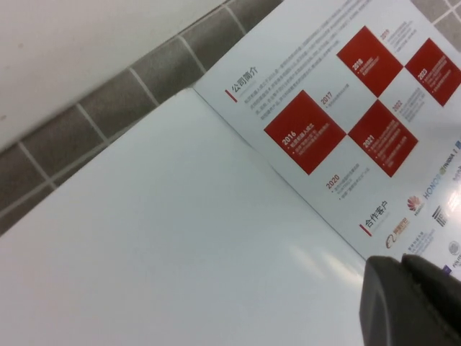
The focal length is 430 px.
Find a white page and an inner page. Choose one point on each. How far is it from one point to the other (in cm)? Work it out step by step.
White page: pixel (159, 238), depth ≈ 30.2 cm
Inner page: pixel (346, 122), depth ≈ 38.3 cm
Difference in the image plane ≈ 17.6 cm
Depth difference = 38.3 − 30.2 = 8.1 cm
Distance = √(difference in the image plane² + depth difference²) = √(17.6² + 8.1²) = 19.4 cm
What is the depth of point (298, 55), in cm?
39.2
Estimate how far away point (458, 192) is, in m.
0.392
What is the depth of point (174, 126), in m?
0.327
